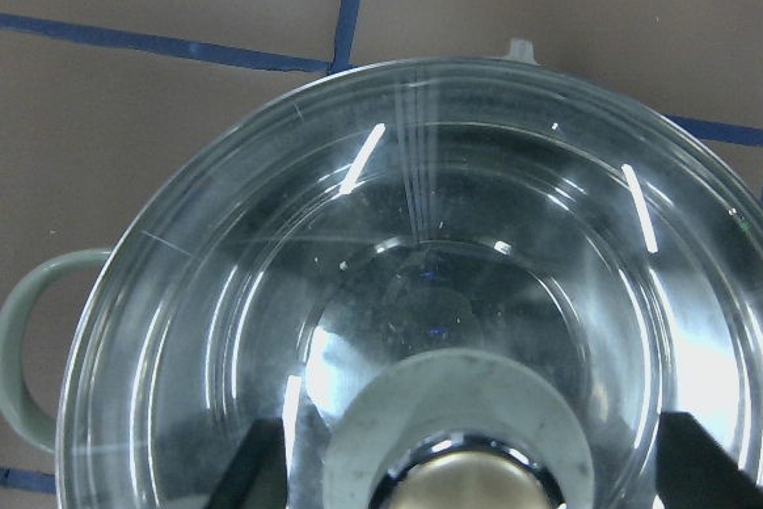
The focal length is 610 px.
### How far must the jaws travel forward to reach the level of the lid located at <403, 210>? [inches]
2.5

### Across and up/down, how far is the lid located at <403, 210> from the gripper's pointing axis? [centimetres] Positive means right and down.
(-1.9, -5.0)

